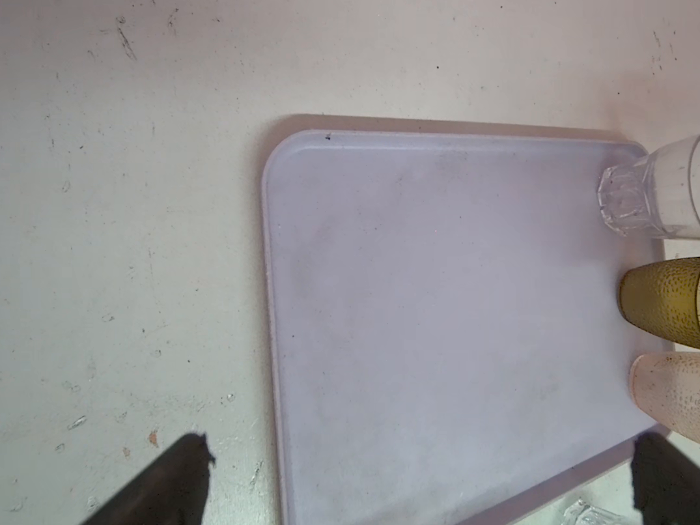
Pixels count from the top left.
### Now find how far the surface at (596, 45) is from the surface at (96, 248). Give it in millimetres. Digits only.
434

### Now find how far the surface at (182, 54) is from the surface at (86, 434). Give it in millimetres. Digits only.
191

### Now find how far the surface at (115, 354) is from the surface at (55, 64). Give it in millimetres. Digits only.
139

